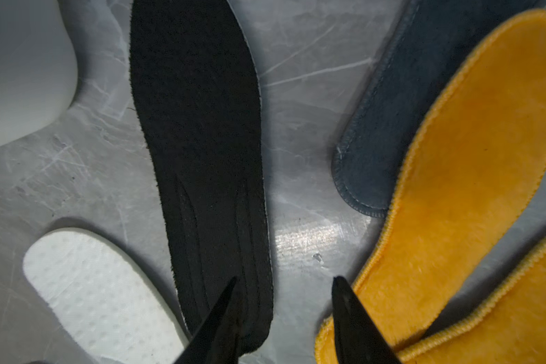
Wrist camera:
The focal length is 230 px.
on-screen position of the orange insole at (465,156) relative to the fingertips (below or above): above
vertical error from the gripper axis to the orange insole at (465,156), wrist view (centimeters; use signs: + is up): 2.9
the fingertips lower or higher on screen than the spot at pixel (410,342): higher
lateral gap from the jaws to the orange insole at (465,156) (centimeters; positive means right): 10.1
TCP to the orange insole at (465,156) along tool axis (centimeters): 5.8
